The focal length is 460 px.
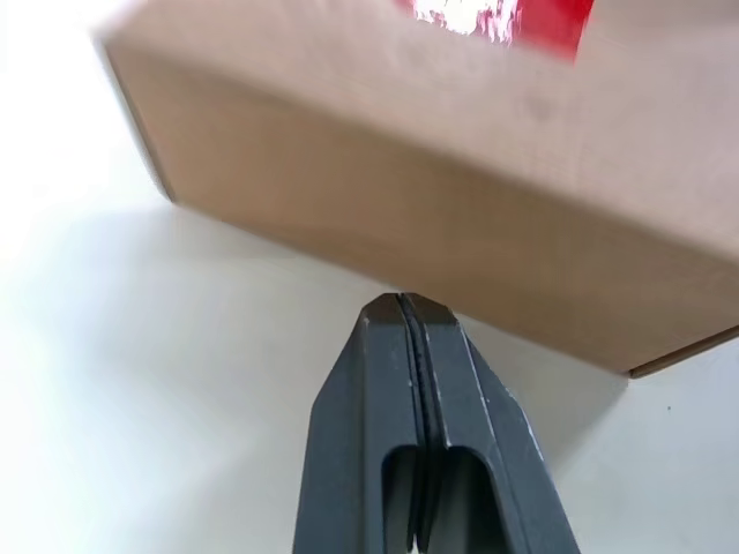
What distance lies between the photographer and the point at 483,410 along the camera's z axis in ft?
0.20

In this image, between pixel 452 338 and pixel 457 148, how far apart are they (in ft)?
0.11

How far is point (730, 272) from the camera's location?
0.08 meters

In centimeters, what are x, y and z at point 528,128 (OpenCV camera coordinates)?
(2.9, -2.7, 8.3)

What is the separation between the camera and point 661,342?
0.11m

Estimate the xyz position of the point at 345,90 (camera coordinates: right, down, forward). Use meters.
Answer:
(-0.004, -0.033, 0.081)

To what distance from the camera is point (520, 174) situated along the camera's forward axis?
7.7 centimetres

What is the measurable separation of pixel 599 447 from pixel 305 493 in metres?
0.10

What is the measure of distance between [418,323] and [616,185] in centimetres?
4.3

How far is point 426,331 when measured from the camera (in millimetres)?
72

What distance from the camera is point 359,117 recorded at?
0.08 metres

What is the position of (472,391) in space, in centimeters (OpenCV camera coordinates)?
(1.5, 1.6, 6.3)

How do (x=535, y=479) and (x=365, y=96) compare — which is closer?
(x=535, y=479)

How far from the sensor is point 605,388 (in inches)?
5.14

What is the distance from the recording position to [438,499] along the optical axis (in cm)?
6.1

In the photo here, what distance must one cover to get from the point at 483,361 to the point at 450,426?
15mm

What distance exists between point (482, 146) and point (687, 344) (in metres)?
0.07

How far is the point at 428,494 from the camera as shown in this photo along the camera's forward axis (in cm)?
6.0
